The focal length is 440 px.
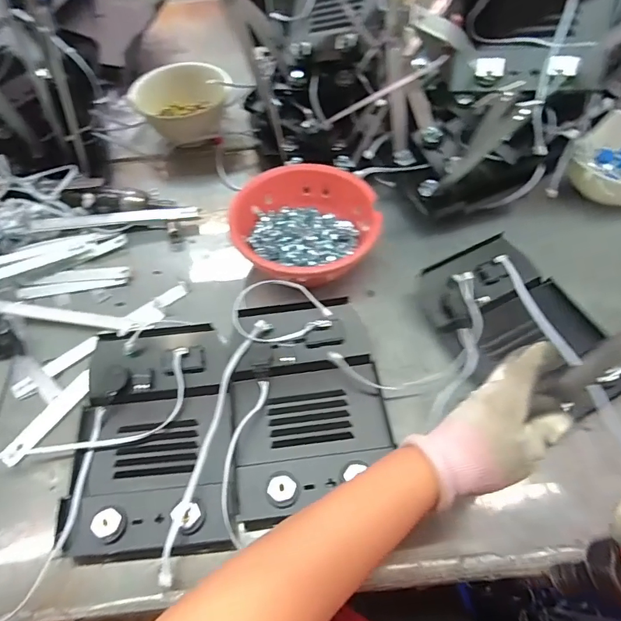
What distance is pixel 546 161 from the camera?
1.862 feet

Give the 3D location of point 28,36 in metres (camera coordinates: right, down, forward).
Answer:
(-0.391, -0.379, 0.583)

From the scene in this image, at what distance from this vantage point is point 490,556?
0.386 meters

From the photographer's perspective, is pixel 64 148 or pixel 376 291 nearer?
pixel 376 291

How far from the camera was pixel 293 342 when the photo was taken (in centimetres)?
46.8

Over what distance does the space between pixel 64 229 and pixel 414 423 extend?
0.516m

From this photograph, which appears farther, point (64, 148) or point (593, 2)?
point (64, 148)

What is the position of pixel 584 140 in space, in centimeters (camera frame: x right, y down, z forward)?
(32.4, -20.2, 54.5)

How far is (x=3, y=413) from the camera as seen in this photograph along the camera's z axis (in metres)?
0.447

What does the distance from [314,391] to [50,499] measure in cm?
27.7

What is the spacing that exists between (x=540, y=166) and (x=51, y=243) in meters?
0.646

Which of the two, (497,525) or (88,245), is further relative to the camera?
(88,245)

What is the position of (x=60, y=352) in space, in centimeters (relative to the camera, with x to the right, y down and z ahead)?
(-28.6, 4.8, 48.4)

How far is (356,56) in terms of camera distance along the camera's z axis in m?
0.637

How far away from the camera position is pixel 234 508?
0.389 m

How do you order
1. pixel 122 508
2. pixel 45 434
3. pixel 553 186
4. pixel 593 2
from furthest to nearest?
pixel 553 186 > pixel 593 2 > pixel 45 434 > pixel 122 508

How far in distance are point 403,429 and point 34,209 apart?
0.552 metres

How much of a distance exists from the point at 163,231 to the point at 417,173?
35.1 cm

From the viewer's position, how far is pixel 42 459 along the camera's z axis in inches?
16.77

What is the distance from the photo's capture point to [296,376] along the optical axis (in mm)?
464

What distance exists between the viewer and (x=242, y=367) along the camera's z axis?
1.485 ft

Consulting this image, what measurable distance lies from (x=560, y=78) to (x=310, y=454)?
46.5 cm

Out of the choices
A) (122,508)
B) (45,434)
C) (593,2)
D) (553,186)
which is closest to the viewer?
(122,508)
